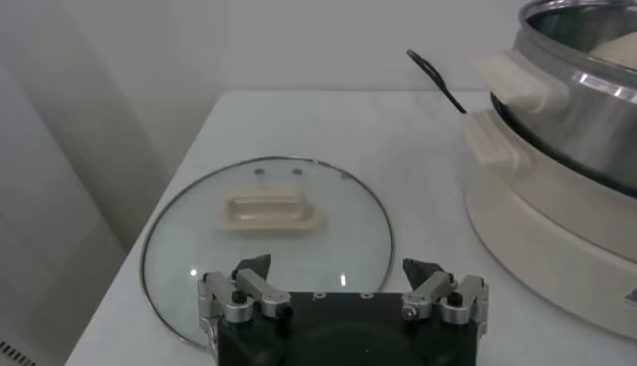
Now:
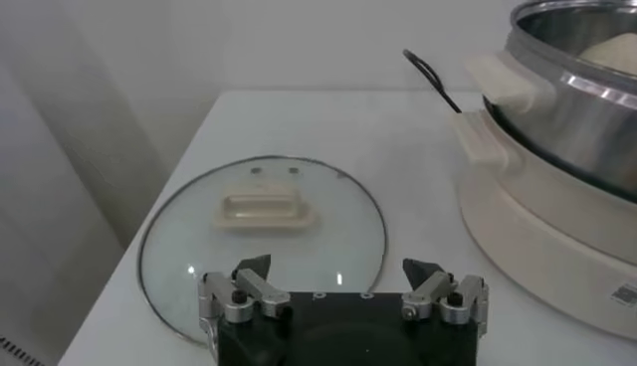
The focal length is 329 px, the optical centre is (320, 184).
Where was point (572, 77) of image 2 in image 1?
[584, 75]
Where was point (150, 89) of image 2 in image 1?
[151, 89]
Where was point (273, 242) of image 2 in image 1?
[277, 243]
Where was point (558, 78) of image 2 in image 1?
[570, 76]
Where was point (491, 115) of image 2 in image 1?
[499, 116]
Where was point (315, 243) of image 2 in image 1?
[320, 245]
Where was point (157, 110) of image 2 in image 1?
[158, 111]
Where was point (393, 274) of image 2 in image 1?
[398, 276]
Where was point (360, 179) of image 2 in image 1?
[365, 180]
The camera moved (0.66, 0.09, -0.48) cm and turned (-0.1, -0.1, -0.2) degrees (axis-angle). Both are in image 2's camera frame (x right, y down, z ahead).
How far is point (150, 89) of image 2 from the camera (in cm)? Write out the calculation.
Same point in image 1: (151, 89)
Lens distortion: small
Without the rotation = (151, 89) rotated by (0.1, 0.1, 0.2) degrees = (152, 88)
Shift in x = 152 - 150 = 2 px, too small to triangulate
Estimated depth ~ 66.0 cm
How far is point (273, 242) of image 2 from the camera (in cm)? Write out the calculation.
Same point in image 1: (277, 243)
Lens distortion: small
Without the rotation = (277, 243) rotated by (0.1, 0.1, 0.2) degrees = (277, 242)
Shift in x = 277 - 273 = 4 px, too small to triangulate
Estimated depth ~ 36.8 cm
